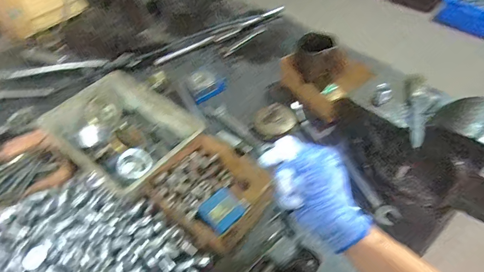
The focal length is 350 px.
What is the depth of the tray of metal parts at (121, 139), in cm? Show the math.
Edge pixels: (76, 163), (158, 93)
Actual size ≈ 18.8 cm
Size in pixels = √((158 - 76)² + (163 - 93)²) = 108 px
Depth = focal length × actual size / size in pixels = 350 × 18.8 / 108 = 60.9 cm
